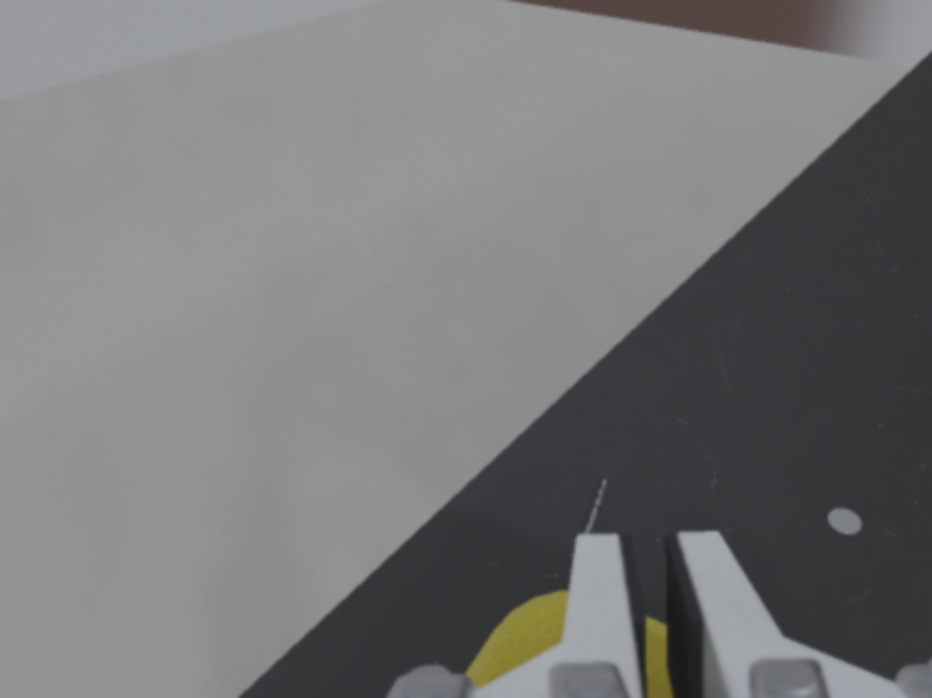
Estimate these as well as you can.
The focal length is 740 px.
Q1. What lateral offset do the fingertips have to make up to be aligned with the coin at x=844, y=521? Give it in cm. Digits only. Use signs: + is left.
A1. -15.9

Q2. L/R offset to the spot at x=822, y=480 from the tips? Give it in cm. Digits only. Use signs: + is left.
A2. -15.6

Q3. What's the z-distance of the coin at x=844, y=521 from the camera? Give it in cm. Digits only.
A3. 45.3

